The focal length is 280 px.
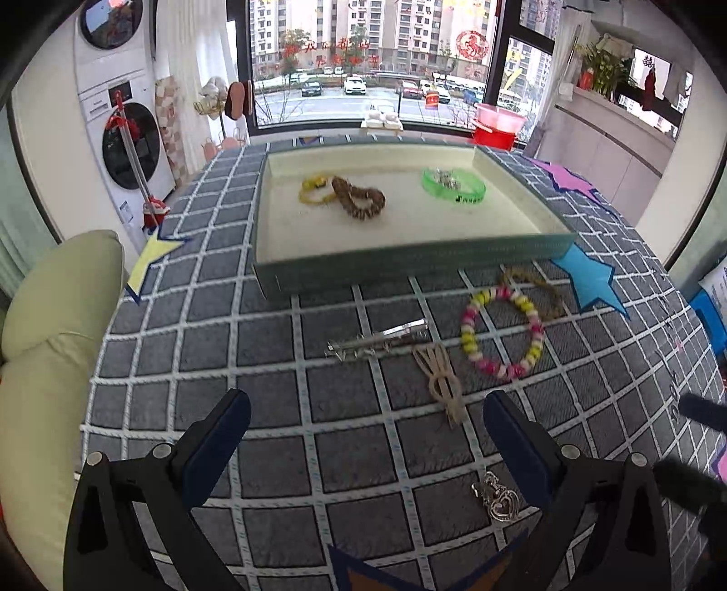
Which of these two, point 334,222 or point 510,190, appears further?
point 510,190

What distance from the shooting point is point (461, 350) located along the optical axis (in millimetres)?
170

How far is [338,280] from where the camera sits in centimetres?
18.8

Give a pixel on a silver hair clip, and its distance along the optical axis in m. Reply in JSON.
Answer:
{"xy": [377, 341], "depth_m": 0.170}

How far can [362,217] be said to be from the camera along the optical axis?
0.240m

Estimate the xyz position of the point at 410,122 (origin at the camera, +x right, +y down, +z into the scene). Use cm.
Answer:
(31.6, -135.0, 166.1)

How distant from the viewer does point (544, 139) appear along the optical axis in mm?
1553

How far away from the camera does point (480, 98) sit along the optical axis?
1.530m

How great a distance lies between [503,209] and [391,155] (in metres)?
0.154

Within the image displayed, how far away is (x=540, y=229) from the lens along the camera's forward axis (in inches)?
10.36

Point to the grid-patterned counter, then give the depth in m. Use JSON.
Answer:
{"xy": [273, 364], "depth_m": 0.158}

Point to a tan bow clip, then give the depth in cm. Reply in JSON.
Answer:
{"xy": [442, 380], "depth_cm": 15.4}

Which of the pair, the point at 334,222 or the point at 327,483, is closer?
the point at 327,483

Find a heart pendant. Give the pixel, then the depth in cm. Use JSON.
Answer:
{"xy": [501, 502], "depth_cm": 11.0}

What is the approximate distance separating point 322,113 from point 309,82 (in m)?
0.272

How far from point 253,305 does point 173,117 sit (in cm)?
181.4

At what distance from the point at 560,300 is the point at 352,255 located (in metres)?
0.180

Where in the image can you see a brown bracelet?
(359, 198)

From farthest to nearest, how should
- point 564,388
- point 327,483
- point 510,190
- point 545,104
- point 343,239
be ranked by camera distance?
point 545,104, point 510,190, point 343,239, point 564,388, point 327,483

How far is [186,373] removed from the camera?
149 mm

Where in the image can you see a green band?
(455,187)

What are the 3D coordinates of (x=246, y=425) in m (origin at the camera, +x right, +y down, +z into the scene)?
(-0.047, 0.045, 0.096)

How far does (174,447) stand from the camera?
6.1 centimetres
